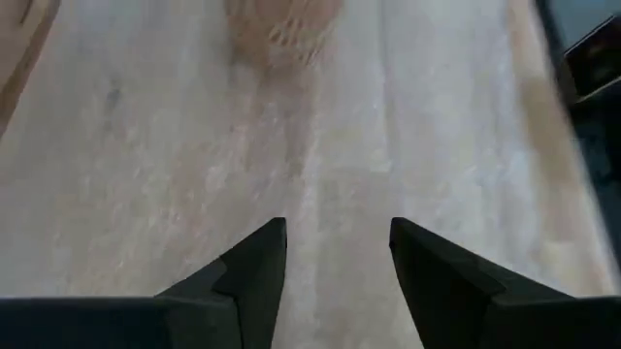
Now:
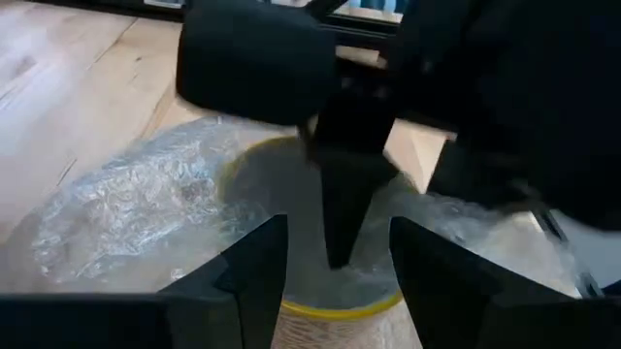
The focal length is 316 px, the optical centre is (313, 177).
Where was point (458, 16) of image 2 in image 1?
out of view
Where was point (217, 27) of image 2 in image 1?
moved
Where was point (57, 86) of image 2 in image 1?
out of view
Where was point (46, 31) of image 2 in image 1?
out of view
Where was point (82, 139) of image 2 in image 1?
out of view
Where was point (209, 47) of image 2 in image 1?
moved
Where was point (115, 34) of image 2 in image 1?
out of view
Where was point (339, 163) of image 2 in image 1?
out of view
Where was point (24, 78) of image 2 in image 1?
out of view
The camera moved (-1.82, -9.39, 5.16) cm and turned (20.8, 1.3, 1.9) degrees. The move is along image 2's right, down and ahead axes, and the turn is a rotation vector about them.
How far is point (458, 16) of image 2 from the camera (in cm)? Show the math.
Same point in image 1: out of view, so can't triangulate
Depth ≈ 9.5 cm
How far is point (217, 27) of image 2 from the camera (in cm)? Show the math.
Same point in image 1: it moved, so can't triangulate
Depth ≈ 8.1 cm
